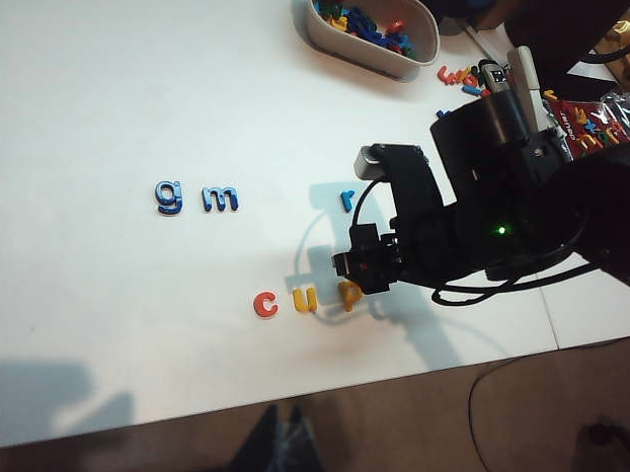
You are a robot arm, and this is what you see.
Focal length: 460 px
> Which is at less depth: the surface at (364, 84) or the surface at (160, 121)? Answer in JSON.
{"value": "surface at (160, 121)"}
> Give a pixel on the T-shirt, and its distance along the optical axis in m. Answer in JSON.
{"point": null, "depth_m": null}
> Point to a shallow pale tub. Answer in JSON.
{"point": [371, 52]}
